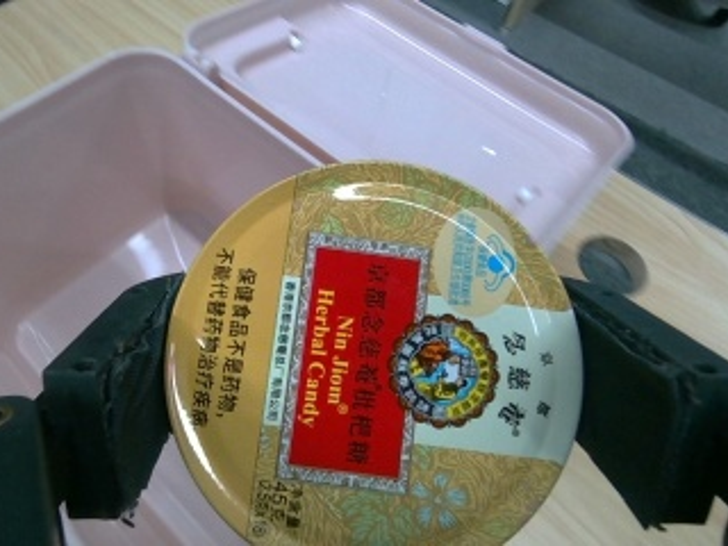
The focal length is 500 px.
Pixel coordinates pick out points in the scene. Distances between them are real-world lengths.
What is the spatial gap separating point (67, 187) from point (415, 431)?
0.252 m

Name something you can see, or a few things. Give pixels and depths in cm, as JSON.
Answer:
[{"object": "round gold metal candy tin", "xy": [371, 360], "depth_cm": 7.7}]

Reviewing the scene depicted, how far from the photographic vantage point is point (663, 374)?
0.069 m

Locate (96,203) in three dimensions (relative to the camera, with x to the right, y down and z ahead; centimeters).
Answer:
(-15.6, -4.1, 27.5)

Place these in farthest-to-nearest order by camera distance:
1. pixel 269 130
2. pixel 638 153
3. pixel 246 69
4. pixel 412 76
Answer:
1. pixel 638 153
2. pixel 412 76
3. pixel 246 69
4. pixel 269 130

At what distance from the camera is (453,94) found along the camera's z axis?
12.00 inches

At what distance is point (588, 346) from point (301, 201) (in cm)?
5.2

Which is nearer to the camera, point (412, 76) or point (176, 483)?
point (176, 483)

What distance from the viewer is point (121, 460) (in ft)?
0.211

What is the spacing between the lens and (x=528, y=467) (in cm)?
7.7

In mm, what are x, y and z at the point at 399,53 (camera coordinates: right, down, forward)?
(22, -140, 318)

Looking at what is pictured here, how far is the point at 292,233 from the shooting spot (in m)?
0.080

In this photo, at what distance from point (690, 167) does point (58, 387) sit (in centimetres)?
146.2

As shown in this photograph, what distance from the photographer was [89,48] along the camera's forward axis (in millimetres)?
407

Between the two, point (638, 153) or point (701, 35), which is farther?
point (701, 35)

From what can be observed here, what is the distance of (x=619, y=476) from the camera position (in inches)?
3.07

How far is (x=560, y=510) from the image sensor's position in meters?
0.278

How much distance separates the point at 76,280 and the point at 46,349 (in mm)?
45
